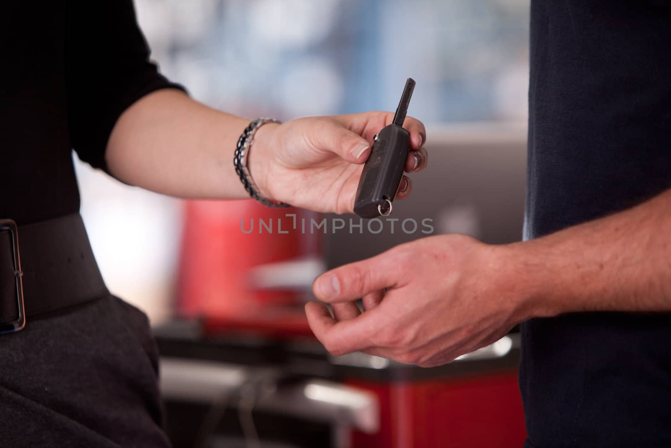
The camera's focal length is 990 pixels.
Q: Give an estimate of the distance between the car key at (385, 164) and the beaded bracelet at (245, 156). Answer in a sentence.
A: The distance is about 163 mm.
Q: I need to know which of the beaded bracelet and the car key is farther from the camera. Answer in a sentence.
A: I think the beaded bracelet.
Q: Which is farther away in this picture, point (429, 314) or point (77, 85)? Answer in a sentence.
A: Point (77, 85) is the farther one.
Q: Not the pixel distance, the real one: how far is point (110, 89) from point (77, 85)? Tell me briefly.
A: About 29 mm.
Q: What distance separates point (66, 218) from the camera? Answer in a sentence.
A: Its depth is about 780 mm.
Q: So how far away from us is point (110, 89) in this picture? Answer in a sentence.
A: I'd say 880 mm.
